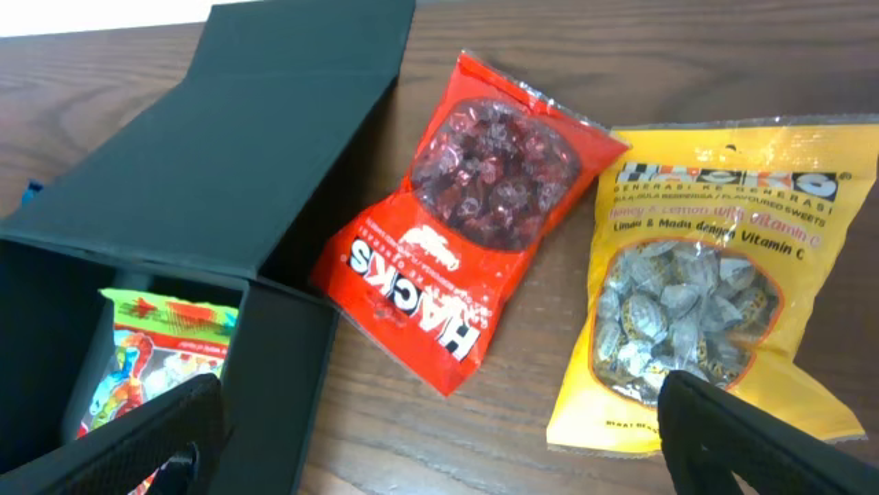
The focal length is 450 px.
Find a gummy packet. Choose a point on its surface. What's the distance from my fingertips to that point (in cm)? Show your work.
Where the fingertips would meet: at (434, 409), depth ≈ 9.5 cm
Gummy packet: at (419, 270), depth ≈ 23.3 cm
Forward = object depth - fingertip depth = 23.3 - 9.5 = 13.8 cm
Right of the fingertips ≈ -0.8 cm
Down from the fingertips ≈ -2.2 cm
Distance = √(forward² + right² + down²) = √(13.8² + (-0.8)² + (-2.2)²) = 14.0 cm
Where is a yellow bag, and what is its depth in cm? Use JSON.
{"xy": [731, 197], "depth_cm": 19.8}
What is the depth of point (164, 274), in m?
0.296
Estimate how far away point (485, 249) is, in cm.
22.6
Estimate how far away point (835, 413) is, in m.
0.157
